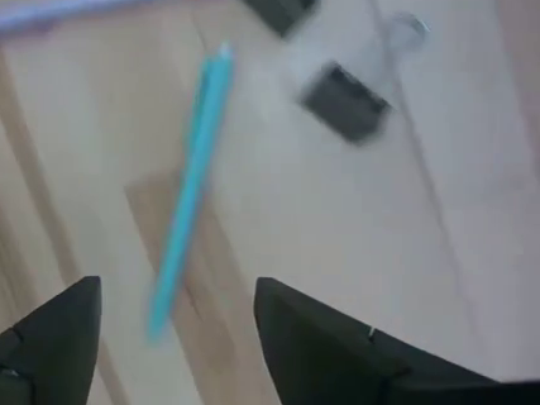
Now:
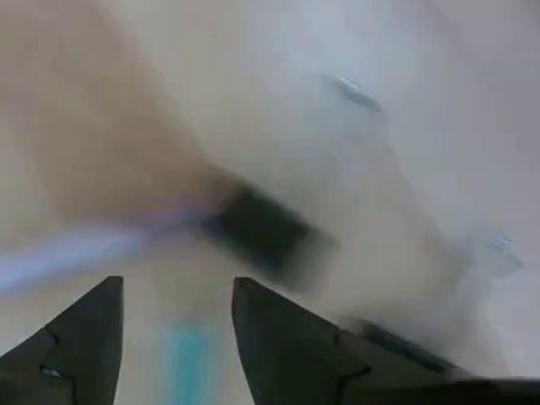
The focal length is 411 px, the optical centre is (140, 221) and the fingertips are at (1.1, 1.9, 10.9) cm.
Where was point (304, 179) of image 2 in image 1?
out of view
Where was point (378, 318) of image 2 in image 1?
[343, 62]
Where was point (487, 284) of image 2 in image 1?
[399, 53]
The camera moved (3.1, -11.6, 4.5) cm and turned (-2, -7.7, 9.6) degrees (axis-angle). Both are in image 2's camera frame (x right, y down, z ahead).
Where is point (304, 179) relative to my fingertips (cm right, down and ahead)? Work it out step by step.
Match in image 1: out of view, so can't triangulate
Estimated depth ≈ 11.5 cm
Right of the camera = (x - centre x) × depth / focal length = (304 - 140) × 11.5 / 411 = 4.6 cm
Down from the camera = (y - centre y) × depth / focal length = (179 - 221) × 11.5 / 411 = -1.2 cm
From the fingertips = (right, down, depth) - fingertips = (4.6, -1.2, 11.5) - (1.1, 1.9, 10.9) = (3.5, -3.1, 0.6) cm
If I closed now, would that point be between the fingertips? no
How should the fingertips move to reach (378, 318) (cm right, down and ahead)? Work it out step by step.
Match in image 1: (343, 62)
Lens distortion: small
With the camera's turn undone = (343, 62) rotated by (2, 7.7, -9.6) degrees = (386, -7)
Disparity in y = -7 - 318 = -325 px
Pixels from centre = -7 - 221 = -228 px
Depth = (focal length × move down - pixels from centre × move ahead) / disparity = (411 × (-11.6) - (-228) × 4.5) / (-325) = (-4767.6 - (-1026)) / (-325) = -3741.6 / (-325) = 11.5 cm
Right of the camera = (x - centre x) × depth / focal length = (378 - 140) × 11.5 / 411 = 6.7 cm
Down from the camera = (y - centre y) × depth / focal length = (318 - 221) × 11.5 / 411 = 2.7 cm
From the fingertips = (right, down, depth) - fingertips = (6.7, 2.7, 11.5) - (1.1, 1.9, 10.9) = (5.6, 0.8, 0.6) cm
If I closed now, would that point be between the fingertips? no
